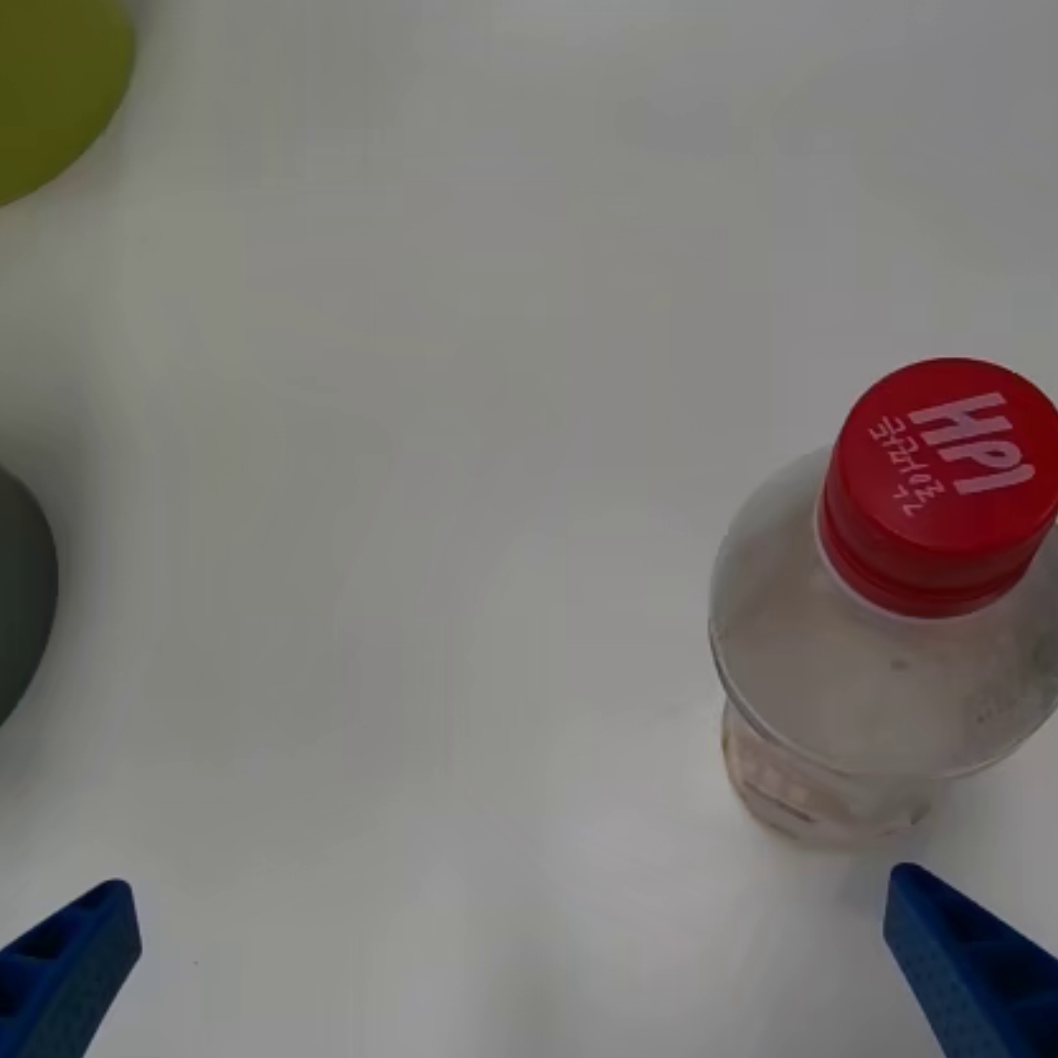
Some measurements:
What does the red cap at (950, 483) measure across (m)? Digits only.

0.029

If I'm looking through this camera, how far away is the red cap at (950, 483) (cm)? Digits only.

12.8

